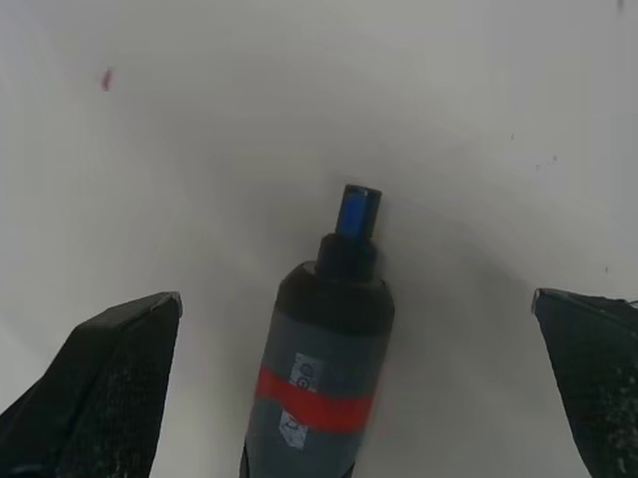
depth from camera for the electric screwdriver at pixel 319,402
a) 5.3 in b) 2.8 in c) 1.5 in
a
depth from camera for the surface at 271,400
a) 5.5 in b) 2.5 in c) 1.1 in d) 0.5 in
a
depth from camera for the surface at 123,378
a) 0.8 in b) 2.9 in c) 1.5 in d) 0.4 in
b
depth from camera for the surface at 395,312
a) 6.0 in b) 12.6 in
a
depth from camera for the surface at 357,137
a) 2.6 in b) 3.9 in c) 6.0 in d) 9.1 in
c
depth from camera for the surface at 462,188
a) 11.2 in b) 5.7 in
b
